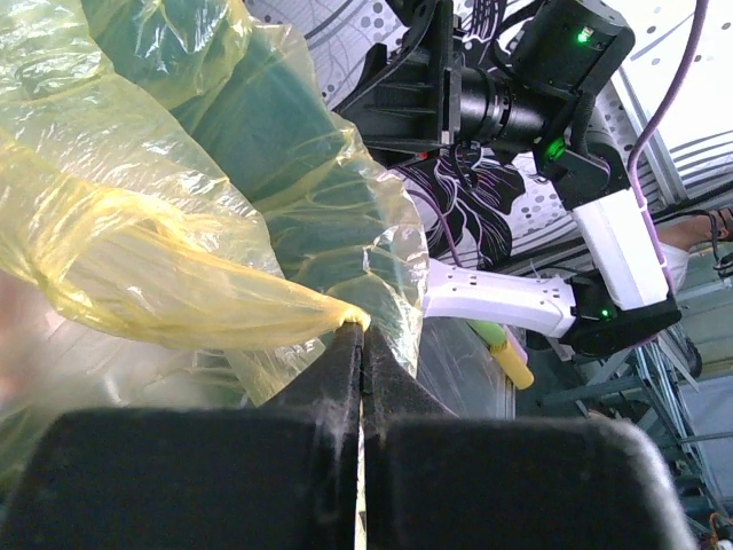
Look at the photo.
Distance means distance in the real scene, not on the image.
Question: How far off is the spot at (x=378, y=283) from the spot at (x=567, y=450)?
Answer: 0.213 metres

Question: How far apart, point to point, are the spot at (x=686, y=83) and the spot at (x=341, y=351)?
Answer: 0.757 metres

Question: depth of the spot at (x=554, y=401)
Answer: 3.512 metres

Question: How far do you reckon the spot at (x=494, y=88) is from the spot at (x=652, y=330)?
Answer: 0.335 metres

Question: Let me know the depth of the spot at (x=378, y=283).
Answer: 0.246 metres

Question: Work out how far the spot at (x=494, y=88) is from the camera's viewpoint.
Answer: 0.350 metres

